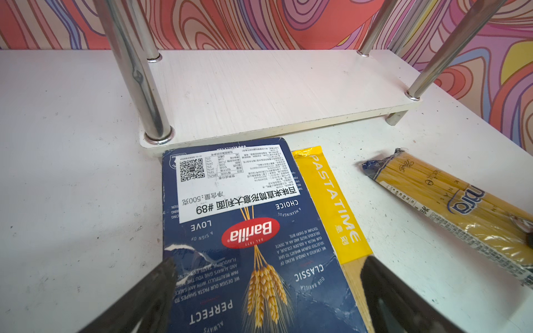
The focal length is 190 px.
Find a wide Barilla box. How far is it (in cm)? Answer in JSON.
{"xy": [245, 231], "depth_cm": 16.0}
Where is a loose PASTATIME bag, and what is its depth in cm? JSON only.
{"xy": [332, 202], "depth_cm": 23.6}
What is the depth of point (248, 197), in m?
0.18
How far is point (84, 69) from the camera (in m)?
0.35
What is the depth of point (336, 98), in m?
0.32
